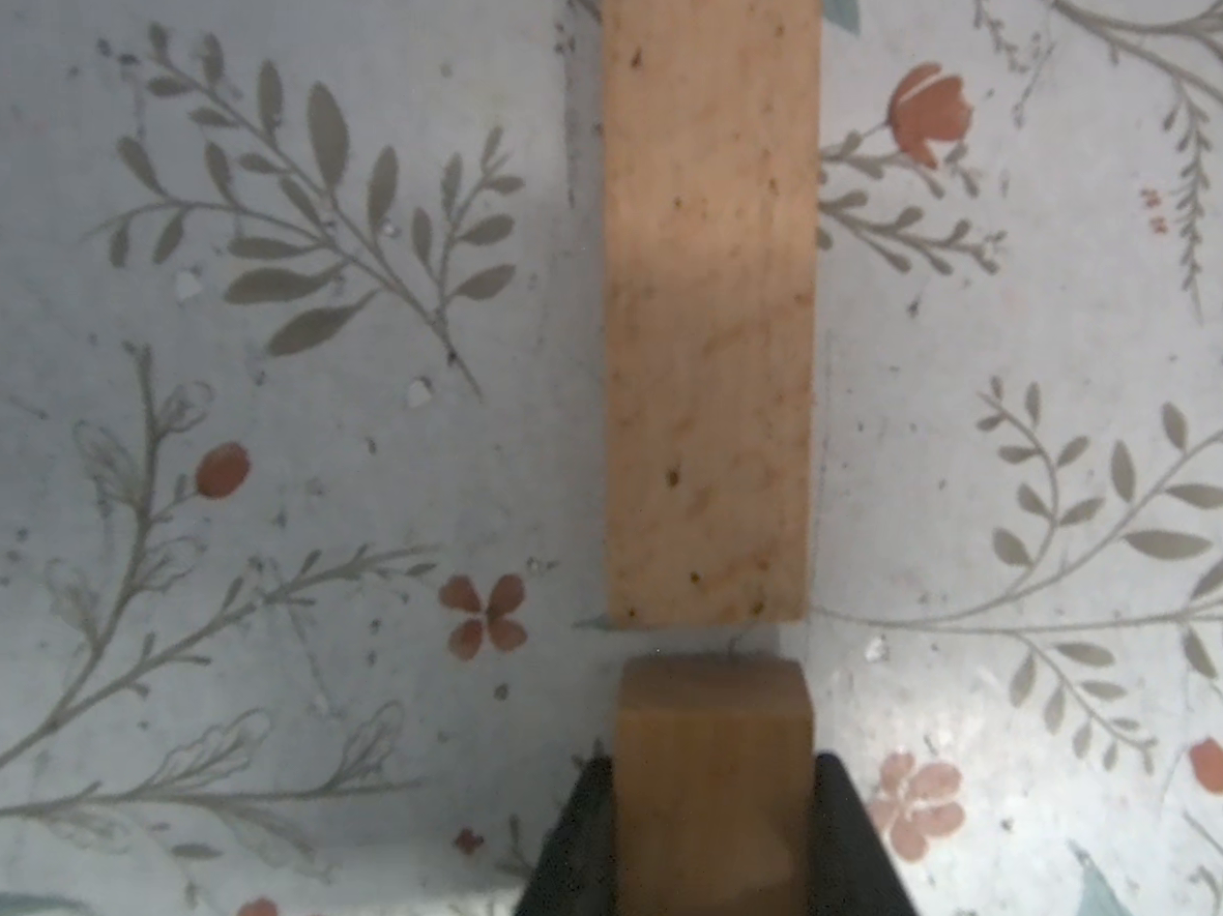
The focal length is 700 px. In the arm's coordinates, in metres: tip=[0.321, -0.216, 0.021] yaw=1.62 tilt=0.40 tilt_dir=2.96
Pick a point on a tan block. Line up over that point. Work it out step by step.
Tan block: pixel (715, 855)
Where the gripper would land: (708, 790)
Error right in the image: about -0.001 m
Error up in the image: about -0.001 m
Image right, in the arm's axes = (cos(yaw), sin(yaw)) = (cos(1.62), sin(1.62)) = (-0.049, 0.999)
Image up, in the arm's axes = (-sin(yaw), cos(yaw)) = (-0.999, -0.049)
Move = error right * image right + error up * image up = -0.001 * (-0.049, 0.999) + (-0.001) * (-0.999, -0.049) = (0.001, -0.001) m
New position = tip + move = (0.321, -0.216) + (0.001, -0.001) = (0.322, -0.217) m
Length of the move = sqrt(0.001^2 + (-0.001)^2) = 0.001 m
Lined up to begin with (within 0.02 m)? 0.001 < 0.02, so yes
